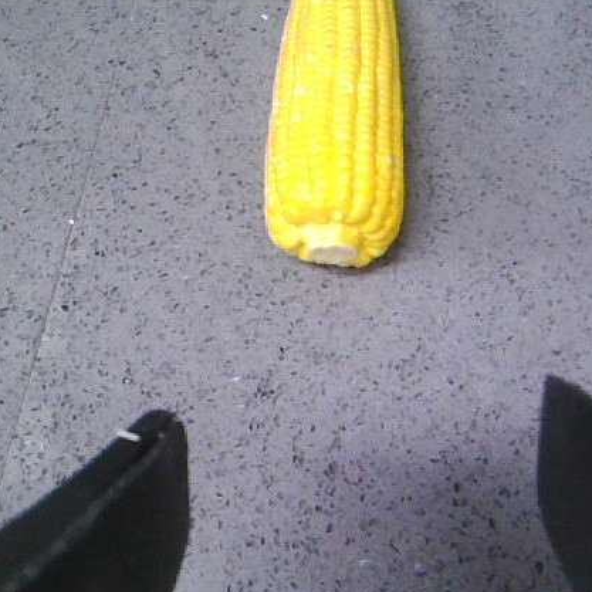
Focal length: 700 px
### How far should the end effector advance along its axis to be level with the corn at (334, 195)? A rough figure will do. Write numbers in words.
thirteen centimetres

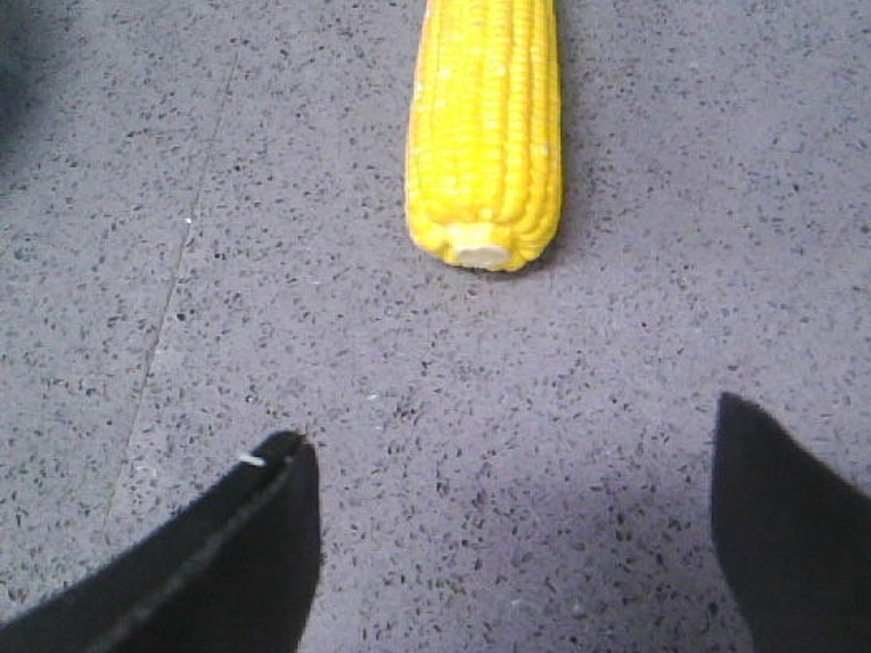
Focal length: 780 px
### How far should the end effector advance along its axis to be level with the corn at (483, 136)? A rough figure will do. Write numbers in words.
fourteen centimetres

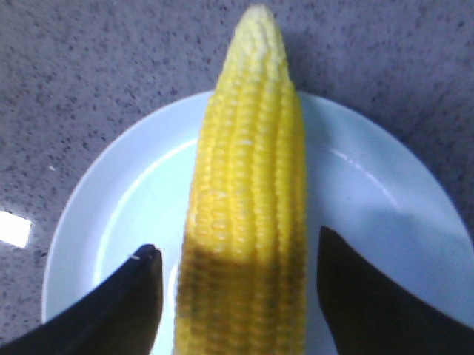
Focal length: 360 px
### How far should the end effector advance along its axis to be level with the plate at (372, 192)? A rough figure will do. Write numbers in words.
five centimetres

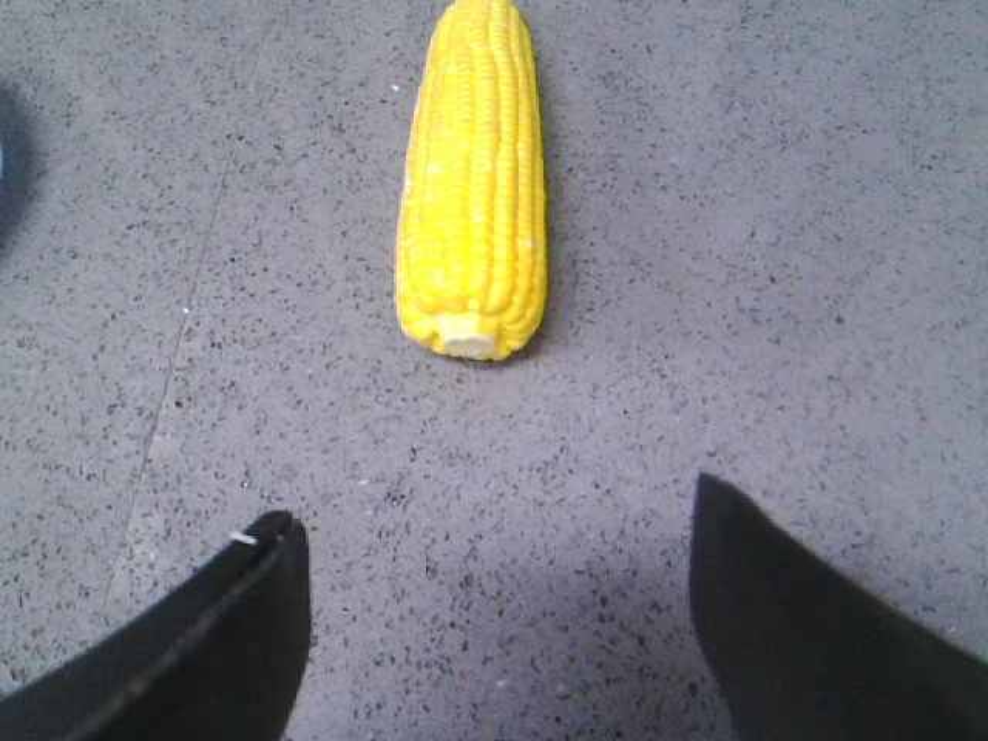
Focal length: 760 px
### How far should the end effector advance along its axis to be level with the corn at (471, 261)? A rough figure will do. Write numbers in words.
fourteen centimetres

